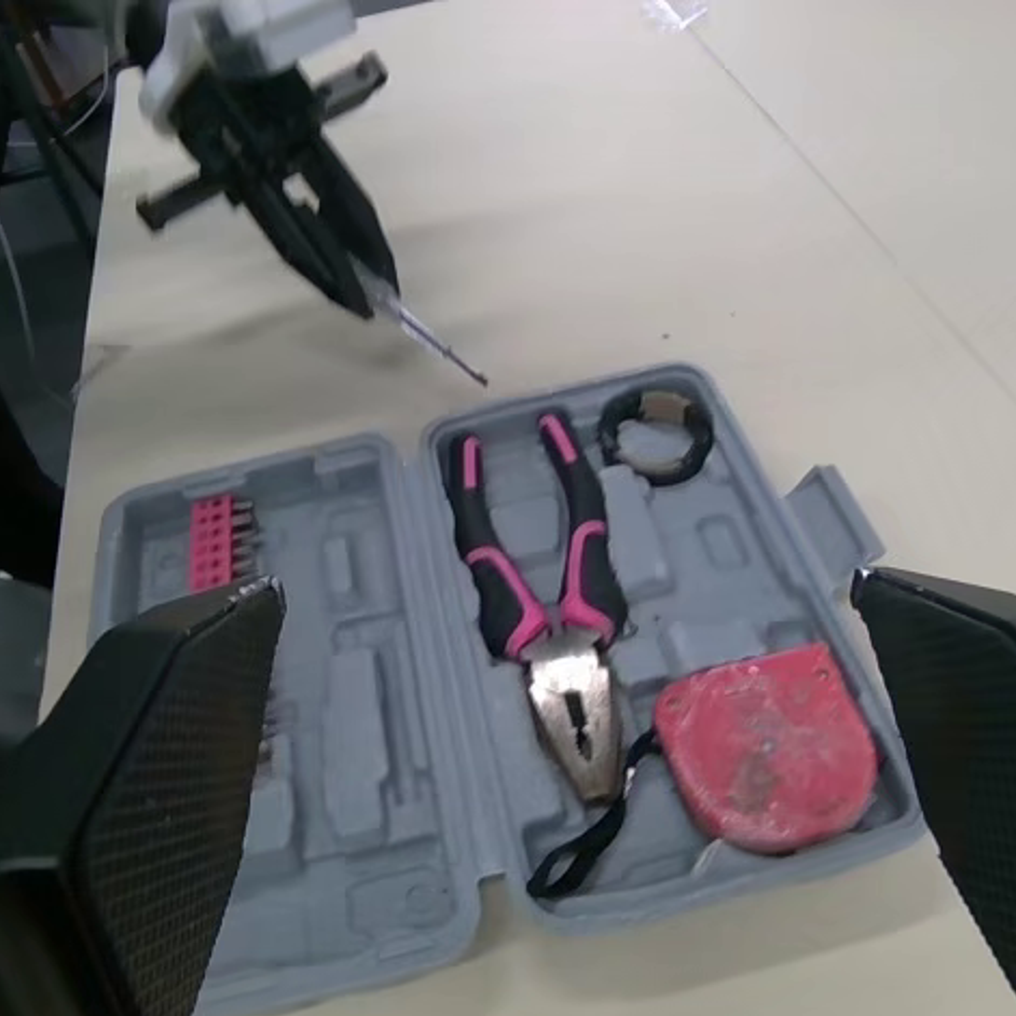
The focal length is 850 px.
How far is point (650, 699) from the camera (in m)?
0.27
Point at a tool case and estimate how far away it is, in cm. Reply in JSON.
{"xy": [408, 786], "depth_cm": 25.7}
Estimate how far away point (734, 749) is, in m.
0.24
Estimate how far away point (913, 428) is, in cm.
33.3
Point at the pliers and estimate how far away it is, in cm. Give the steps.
Position in the image: (566, 674)
Edges: (480, 626), (621, 596)
Size in the image = √((621 − 480)² + (626 − 596)²) = 144 px
Actual size ≈ 4.9 cm
Depth = focal length × actual size ÷ size in the image = 850 × 4.9 ÷ 144 = 28.9 cm
